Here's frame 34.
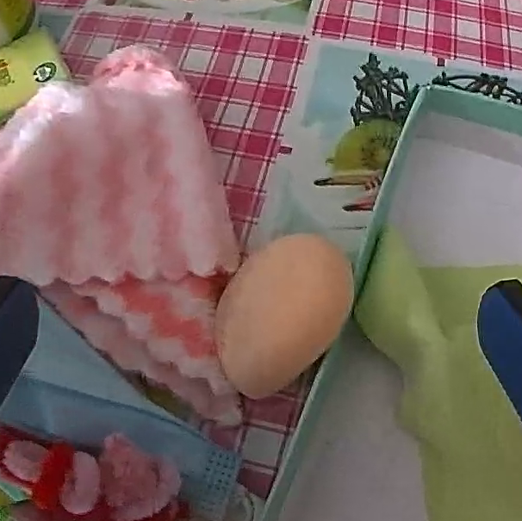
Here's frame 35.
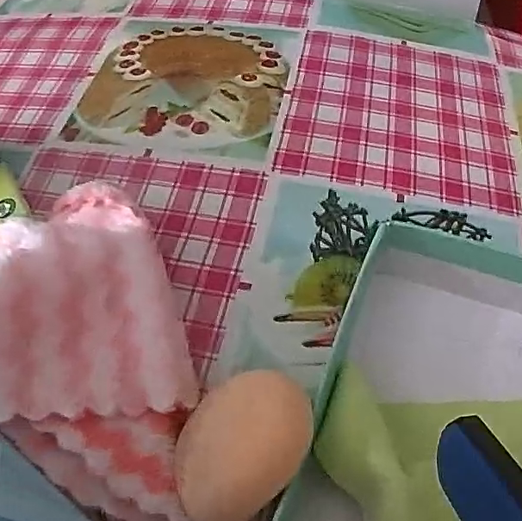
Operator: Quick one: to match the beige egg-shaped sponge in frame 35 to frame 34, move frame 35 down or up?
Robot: Up.
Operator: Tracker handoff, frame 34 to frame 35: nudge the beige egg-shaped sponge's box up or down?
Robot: Down.
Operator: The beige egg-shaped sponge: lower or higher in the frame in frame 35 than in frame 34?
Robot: Lower.
